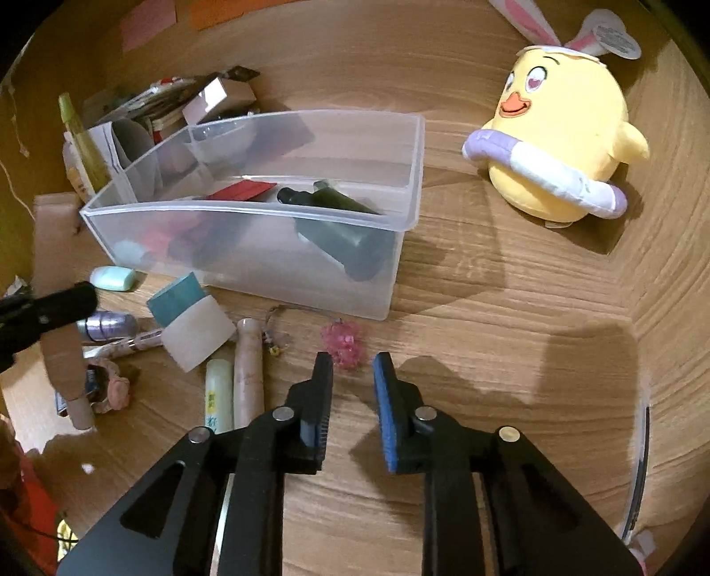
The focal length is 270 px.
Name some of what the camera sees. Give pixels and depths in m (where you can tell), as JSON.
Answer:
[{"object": "pink bead charm", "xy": [344, 344], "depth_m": 0.147}, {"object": "yellow chick plush", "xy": [564, 142]}, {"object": "dark green bottle", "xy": [342, 226], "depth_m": 0.104}, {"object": "bin", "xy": [413, 146]}]

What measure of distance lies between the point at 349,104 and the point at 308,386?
0.334 m

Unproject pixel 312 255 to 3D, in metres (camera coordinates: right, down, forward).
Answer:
(-0.017, -0.018, 0.125)

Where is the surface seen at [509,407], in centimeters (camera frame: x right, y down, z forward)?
(8.5, 6.0, 11.9)

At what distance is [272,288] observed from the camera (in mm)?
158

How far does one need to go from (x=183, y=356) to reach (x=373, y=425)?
9.8 centimetres

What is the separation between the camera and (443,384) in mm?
131

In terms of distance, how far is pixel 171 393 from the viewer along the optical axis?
0.130m

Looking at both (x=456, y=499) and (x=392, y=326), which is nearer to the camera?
(x=456, y=499)

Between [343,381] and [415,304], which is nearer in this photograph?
[343,381]

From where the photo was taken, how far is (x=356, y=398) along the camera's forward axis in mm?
130

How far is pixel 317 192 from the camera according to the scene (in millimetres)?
172

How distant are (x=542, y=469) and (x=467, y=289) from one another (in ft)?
0.437

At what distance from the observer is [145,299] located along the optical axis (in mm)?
176

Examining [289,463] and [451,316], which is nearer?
[289,463]

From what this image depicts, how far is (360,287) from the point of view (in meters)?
0.137

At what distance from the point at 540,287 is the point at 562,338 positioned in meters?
0.044

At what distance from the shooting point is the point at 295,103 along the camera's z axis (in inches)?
11.63
